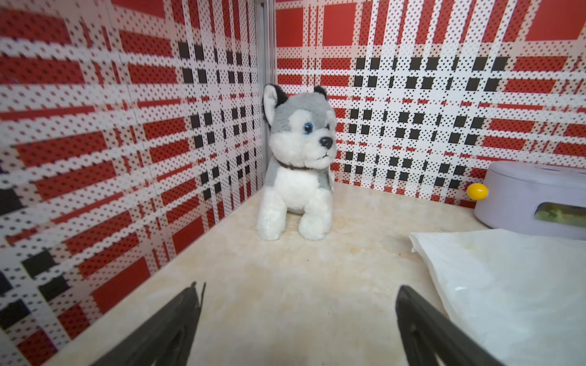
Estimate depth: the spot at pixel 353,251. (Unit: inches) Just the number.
13.1
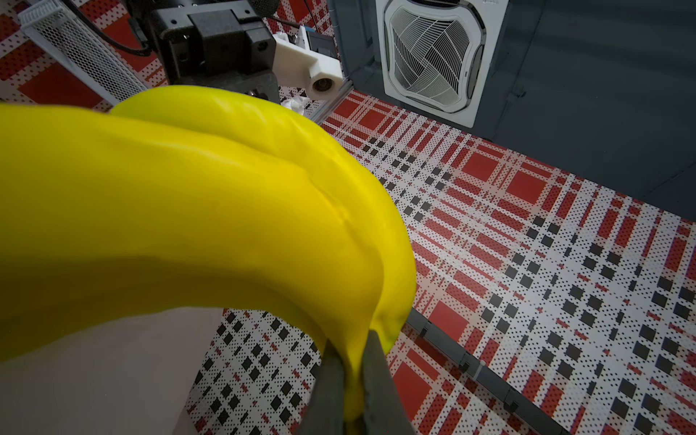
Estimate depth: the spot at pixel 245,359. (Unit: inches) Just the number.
23.2
